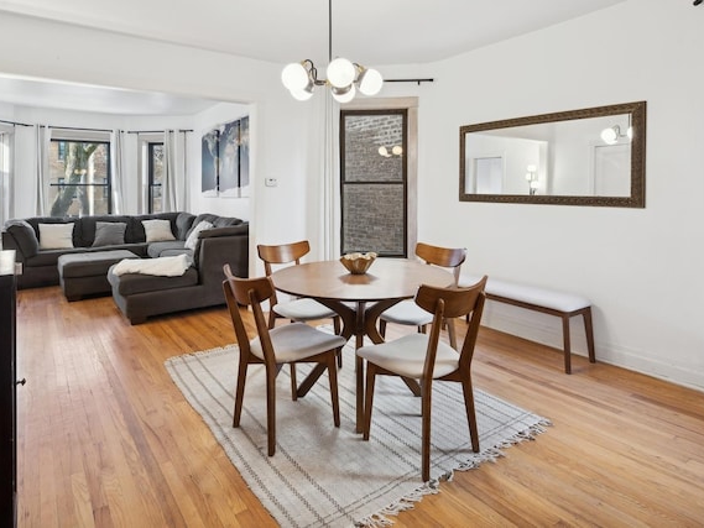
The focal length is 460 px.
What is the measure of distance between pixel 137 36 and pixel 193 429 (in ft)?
11.1

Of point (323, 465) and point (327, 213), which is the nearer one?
point (323, 465)

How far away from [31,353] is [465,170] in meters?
4.07

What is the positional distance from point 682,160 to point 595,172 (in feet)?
1.84

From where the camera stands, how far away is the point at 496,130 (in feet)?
13.5

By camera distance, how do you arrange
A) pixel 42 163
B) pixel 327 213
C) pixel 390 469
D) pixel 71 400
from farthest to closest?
pixel 42 163 > pixel 327 213 > pixel 71 400 > pixel 390 469

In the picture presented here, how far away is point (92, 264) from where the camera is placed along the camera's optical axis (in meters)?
5.58

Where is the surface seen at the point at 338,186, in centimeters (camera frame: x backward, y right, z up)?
(-504, -15, 85)

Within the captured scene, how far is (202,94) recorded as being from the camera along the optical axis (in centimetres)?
446

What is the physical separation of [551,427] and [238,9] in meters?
3.55

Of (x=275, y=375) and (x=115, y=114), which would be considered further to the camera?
(x=115, y=114)

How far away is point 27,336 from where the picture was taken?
414 centimetres

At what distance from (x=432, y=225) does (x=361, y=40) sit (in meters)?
1.91

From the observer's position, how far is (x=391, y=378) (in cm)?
319

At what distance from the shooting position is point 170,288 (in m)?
4.69

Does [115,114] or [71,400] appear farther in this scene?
[115,114]

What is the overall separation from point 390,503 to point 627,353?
7.81 ft

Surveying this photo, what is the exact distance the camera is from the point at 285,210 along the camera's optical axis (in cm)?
507

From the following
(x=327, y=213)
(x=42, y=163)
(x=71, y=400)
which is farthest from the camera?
(x=42, y=163)

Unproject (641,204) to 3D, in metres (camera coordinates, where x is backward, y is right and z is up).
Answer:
(-3.14, 2.00, 0.41)

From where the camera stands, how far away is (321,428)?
8.16 feet

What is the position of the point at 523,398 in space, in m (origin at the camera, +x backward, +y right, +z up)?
(-2.84, 1.07, -0.84)

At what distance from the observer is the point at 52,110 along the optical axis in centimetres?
767
